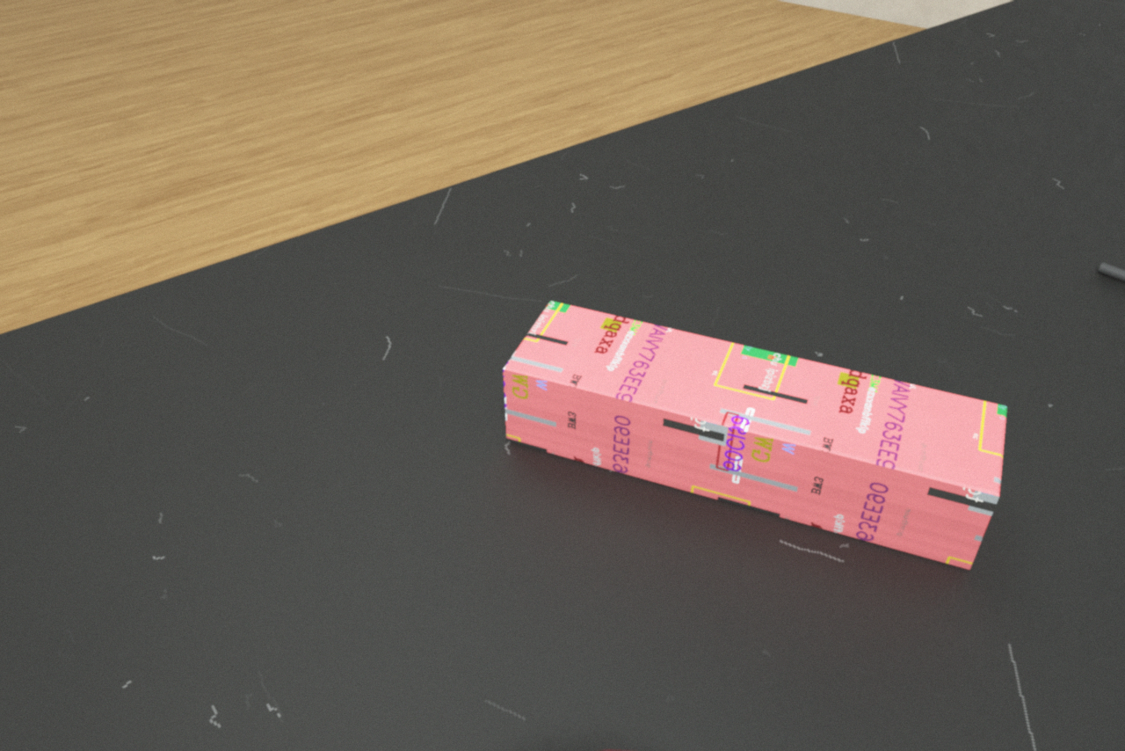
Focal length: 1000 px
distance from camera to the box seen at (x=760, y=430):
33 cm
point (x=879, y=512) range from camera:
33 cm
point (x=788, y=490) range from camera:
34 cm
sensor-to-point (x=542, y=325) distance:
37 cm
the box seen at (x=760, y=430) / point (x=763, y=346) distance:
10 cm
